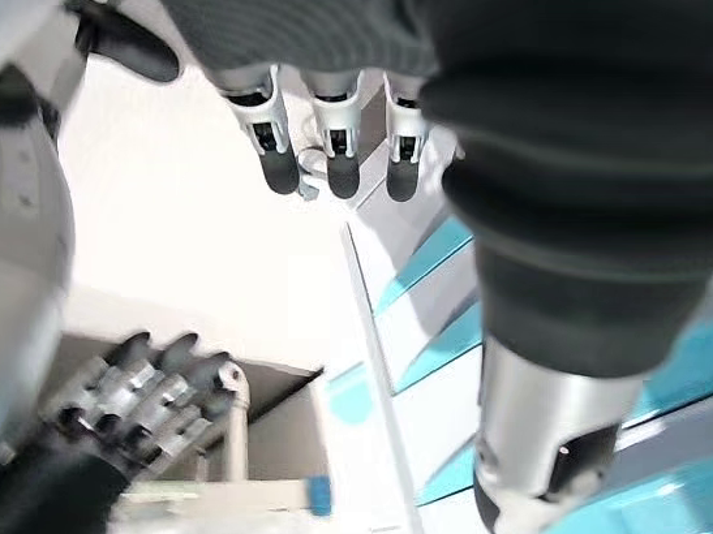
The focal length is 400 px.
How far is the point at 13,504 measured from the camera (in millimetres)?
164

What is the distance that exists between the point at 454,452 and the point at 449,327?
13.3 cm

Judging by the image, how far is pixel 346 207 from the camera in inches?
29.56

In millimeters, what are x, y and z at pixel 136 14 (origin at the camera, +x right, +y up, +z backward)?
(-331, 375, -662)

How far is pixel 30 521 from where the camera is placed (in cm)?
16.4

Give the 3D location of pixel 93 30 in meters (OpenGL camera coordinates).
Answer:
(-0.368, 0.327, -0.614)

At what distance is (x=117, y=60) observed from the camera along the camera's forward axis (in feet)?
2.177

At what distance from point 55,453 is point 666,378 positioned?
36.7cm

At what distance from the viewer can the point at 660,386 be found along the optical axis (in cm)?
27.5

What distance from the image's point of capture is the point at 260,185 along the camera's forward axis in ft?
2.944

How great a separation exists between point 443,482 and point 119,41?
74.4 cm

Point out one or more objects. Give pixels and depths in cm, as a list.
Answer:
- blue drawer fronts (684, 356): 27.3 cm

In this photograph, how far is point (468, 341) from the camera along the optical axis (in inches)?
16.46

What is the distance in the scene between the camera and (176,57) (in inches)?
27.68
